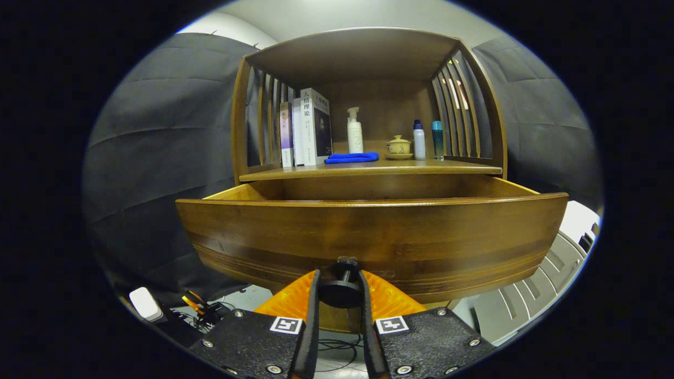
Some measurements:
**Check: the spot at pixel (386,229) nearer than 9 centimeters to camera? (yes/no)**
no

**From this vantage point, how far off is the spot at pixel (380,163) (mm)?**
381 millimeters

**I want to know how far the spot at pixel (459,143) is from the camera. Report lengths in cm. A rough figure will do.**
40 centimeters

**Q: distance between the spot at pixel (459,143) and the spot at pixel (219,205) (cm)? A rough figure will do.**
55 centimeters

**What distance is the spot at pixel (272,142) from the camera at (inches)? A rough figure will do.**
19 inches

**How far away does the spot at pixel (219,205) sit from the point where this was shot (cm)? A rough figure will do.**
17 centimeters

